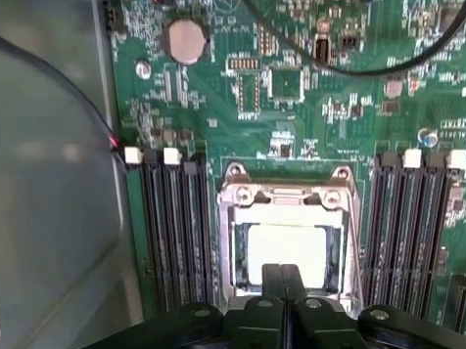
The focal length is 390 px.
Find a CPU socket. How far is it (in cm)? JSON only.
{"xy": [274, 221], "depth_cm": 20.8}
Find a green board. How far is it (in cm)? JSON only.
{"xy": [253, 105], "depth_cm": 19.7}
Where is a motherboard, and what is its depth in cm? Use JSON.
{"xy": [409, 188], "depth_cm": 19.7}
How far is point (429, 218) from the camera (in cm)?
20.1
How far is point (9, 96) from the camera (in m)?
0.133
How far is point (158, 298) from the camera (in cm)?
24.2
